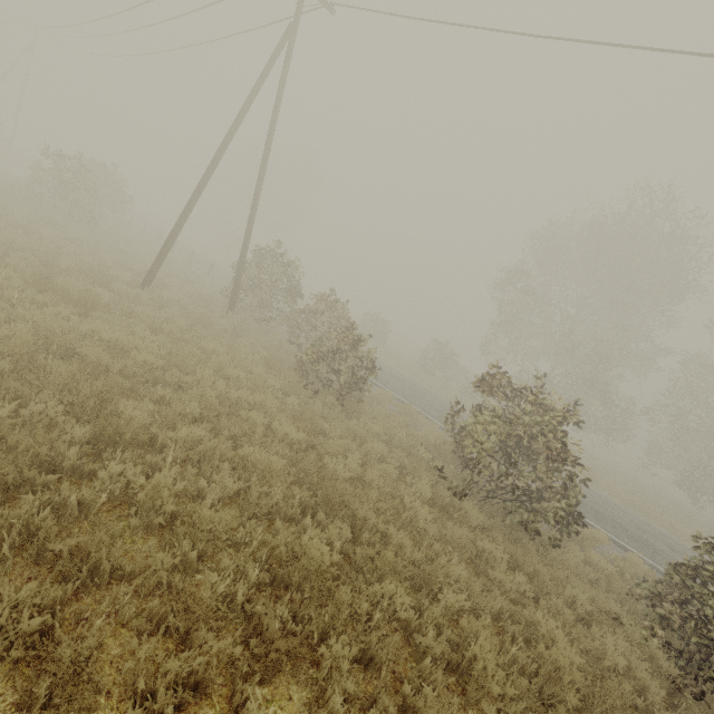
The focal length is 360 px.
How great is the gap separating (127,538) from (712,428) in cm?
3033

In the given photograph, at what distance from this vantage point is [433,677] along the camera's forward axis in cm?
368

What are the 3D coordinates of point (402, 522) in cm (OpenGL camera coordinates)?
(79, -288, -620)

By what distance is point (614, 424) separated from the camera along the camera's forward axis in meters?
25.7

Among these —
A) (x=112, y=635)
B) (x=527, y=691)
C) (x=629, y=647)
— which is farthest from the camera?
(x=629, y=647)

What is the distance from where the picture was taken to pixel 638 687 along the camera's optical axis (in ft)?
16.3

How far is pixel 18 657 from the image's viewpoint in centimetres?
248

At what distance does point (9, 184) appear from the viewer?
18.4 meters

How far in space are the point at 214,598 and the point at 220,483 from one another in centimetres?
167

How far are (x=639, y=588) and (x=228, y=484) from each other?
8533 millimetres

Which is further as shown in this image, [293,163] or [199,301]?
[293,163]

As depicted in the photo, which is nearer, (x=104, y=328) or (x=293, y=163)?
(x=104, y=328)

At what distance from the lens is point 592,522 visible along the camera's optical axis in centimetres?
1180

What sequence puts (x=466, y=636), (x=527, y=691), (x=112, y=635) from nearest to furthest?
1. (x=112, y=635)
2. (x=527, y=691)
3. (x=466, y=636)

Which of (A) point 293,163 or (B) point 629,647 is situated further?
(A) point 293,163

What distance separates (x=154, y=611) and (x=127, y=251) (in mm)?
18283

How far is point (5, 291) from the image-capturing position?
7.23 metres

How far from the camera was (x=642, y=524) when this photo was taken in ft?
47.7

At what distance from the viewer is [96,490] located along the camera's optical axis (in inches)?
150

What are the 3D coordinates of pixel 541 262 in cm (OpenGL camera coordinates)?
(1340, 684, -2591)

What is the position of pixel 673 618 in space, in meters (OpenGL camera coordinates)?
(5.46, -4.51, -6.16)
